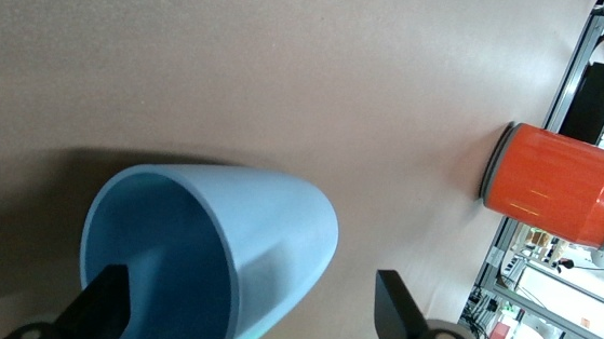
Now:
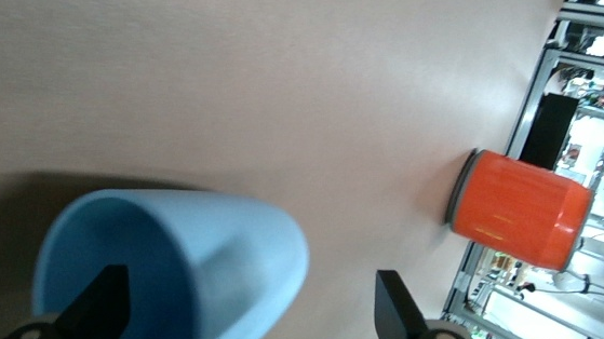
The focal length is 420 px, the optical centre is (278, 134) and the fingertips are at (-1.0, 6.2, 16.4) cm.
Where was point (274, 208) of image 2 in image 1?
[305, 183]
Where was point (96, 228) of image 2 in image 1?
[136, 201]
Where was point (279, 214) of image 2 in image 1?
[309, 188]
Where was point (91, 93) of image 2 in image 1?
[126, 70]
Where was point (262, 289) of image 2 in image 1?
[291, 266]
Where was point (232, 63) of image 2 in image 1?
[263, 38]
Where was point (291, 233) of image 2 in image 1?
[321, 207]
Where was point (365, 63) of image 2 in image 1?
[398, 35]
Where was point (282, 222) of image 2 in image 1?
[312, 197]
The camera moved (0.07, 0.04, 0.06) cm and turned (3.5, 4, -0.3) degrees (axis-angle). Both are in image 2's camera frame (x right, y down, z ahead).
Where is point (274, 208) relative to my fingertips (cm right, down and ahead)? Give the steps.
Match in image 1: (305, 183)
Lens distortion: small
Without the rotation = (305, 183) rotated by (-3.5, -4, 0.3) degrees = (275, 209)
Parallax in x = 275 - 274 = 1 px, too small to triangulate
Depth by eye ≈ 20.8 cm
Right of the camera = (x - centre x) × depth / focal length = (274 - 278) × 20.8 / 420 = -0.2 cm
Down from the camera = (y - centre y) × depth / focal length = (208 - 134) × 20.8 / 420 = 3.7 cm
Offset = (right, down, depth) - fingertips = (-0.2, 3.7, 20.8) - (-1.0, 6.2, 16.4) = (0.8, -2.5, 4.4) cm
Between the fingers? no
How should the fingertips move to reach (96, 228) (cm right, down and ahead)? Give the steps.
Match in image 1: (136, 201)
Lens distortion: small
Without the rotation = (136, 201) rotated by (-3.5, -4, 0.3) degrees = (100, 229)
Parallax in x = 100 - 96 = 4 px, too small to triangulate
Depth by eye ≈ 16.1 cm
Right of the camera = (x - centre x) × depth / focal length = (96 - 278) × 16.1 / 420 = -7.0 cm
Down from the camera = (y - centre y) × depth / focal length = (228 - 134) × 16.1 / 420 = 3.6 cm
Offset = (right, down, depth) - fingertips = (-7.0, 3.6, 16.1) - (-1.0, 6.2, 16.4) = (-6.0, -2.6, -0.3) cm
Between the fingers? no
